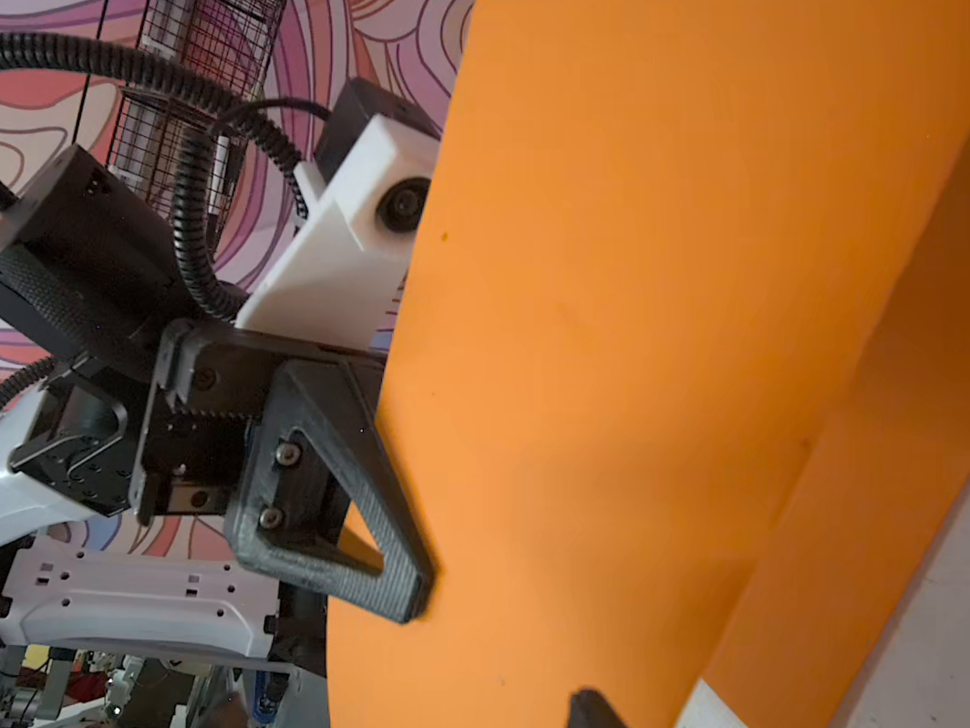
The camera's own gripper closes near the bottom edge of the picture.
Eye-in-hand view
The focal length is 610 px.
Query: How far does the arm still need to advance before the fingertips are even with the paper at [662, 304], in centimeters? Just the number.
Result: 3.5
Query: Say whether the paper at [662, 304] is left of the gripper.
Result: no
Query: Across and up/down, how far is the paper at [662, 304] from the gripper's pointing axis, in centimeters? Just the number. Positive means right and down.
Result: [4.0, -5.2]
